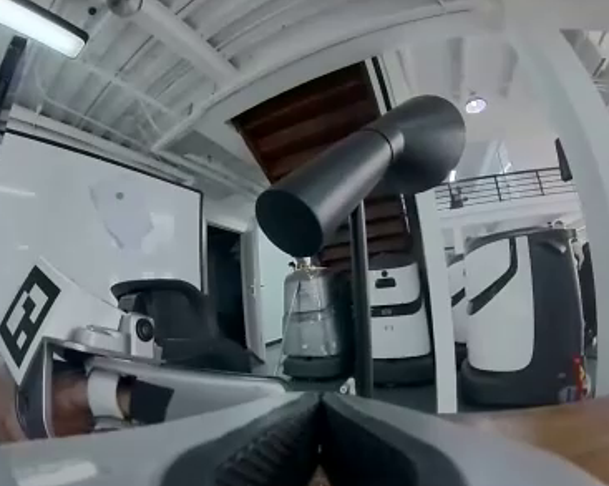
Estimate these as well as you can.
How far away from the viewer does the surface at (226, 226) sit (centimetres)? 380.2 cm.
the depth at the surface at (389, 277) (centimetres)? 191.3 cm.
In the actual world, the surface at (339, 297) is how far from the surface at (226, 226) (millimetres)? 2226 mm.
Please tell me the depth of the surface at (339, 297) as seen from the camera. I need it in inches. 94.8 in.
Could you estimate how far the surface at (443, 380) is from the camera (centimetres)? 102.0 cm.
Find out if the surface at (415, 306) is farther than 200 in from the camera No.
